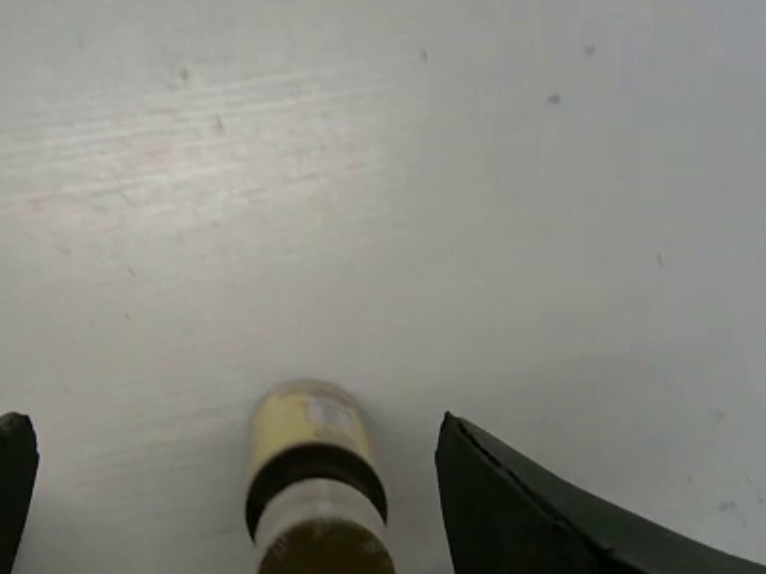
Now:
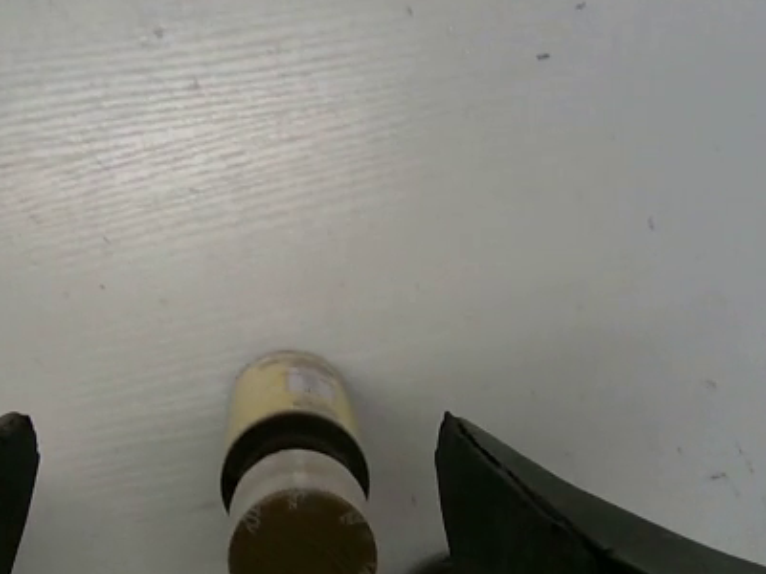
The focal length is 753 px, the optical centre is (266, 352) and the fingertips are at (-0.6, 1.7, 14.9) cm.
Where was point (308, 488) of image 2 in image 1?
[332, 517]
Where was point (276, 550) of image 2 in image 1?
out of view
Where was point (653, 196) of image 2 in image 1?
[659, 231]
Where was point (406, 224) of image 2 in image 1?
[421, 258]
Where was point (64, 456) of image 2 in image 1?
[87, 480]
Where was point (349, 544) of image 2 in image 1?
[370, 570]
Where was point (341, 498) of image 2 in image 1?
[363, 527]
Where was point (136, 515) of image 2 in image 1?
[157, 538]
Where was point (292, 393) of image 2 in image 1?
[312, 423]
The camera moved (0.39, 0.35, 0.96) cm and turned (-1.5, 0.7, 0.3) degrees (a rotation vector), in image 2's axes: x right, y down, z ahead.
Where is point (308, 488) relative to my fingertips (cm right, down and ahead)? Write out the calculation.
Same point in image 1: (332, 517)
Lens distortion: small
Without the rotation = (332, 517) rotated by (1.5, -0.7, -0.3) degrees = (323, 496)
Parallax in x = 323 − 308 = 15 px
Pixels from centre = 323 − 266 = 57 px
Depth = (focal length × move right − pixels from centre × move ahead) ÷ parallax = (753 × 0.39 − 57 × 0.96) ÷ 15 = (293.67 − 54.72) ÷ 15 = 238.95 ÷ 15 = 15.9 cm
Right of the camera = (x − centre x) × depth ÷ focal length = (308 − 266) × 15.9 ÷ 753 = 0.9 cm
Down from the camera = (y − centre y) × depth ÷ focal length = (488 − 352) × 15.9 ÷ 753 = 2.9 cm
From the fingertips = (right, down, depth) − fingertips = (0.9, 2.9, 15.9) − (-0.6, 1.7, 14.9) = (1.5, 1.2, 1.0) cm
Would the fingertips close on that exact spot? maybe
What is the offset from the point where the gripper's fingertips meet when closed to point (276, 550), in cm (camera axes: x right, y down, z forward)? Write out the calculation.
Same point in image 1: out of view, so can't triangulate
Estimated depth ≈ 15.7 cm
Right of the camera = (x − centre x) × depth ÷ focal length = (276 − 266) × 15.7 ÷ 753 = 0.2 cm
Down from the camera = (y − centre y) × depth ÷ focal length = (550 − 352) × 15.7 ÷ 753 = 4.1 cm
From the fingertips = (right, down, depth) − fingertips = (0.2, 4.1, 15.7) − (-0.6, 1.7, 14.9) = (0.8, 2.4, 0.8) cm
Would the fingertips close on that exact spot? no
